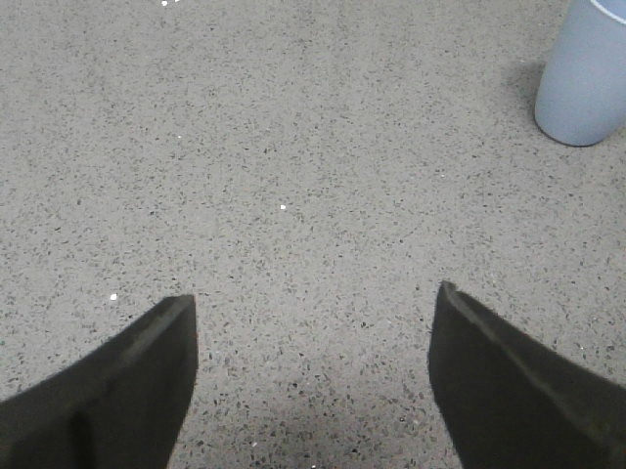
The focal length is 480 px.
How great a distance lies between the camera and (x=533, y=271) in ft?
0.972

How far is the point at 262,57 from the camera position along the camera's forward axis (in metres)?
0.403

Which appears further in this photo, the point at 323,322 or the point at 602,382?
the point at 323,322

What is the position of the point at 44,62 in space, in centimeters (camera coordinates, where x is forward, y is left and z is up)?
(39.1, 21.8, 12.2)

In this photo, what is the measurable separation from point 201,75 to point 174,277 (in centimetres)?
18.0

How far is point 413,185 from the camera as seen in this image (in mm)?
331

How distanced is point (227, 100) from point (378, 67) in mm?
128

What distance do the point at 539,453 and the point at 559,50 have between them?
31.1 centimetres

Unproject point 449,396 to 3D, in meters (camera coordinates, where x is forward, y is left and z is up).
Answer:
(0.104, -0.029, -0.040)

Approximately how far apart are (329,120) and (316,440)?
0.727ft

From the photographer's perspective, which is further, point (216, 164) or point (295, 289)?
point (216, 164)

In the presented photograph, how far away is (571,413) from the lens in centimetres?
6.6

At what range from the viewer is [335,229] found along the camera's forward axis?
0.309m

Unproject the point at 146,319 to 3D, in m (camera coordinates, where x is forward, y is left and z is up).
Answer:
(0.098, 0.034, -0.022)

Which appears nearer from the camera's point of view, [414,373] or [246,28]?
[414,373]

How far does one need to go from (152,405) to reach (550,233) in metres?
0.290

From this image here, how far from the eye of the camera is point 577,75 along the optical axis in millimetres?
308

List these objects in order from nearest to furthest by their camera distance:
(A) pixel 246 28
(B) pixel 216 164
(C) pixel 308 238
(C) pixel 308 238 < (B) pixel 216 164 < (A) pixel 246 28

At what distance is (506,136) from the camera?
0.360m

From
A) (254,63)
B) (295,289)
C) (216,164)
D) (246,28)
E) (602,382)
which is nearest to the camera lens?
(602,382)

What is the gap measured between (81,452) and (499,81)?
40.1cm

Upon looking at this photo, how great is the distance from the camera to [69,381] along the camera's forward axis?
0.244 ft

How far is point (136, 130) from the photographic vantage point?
35.2cm
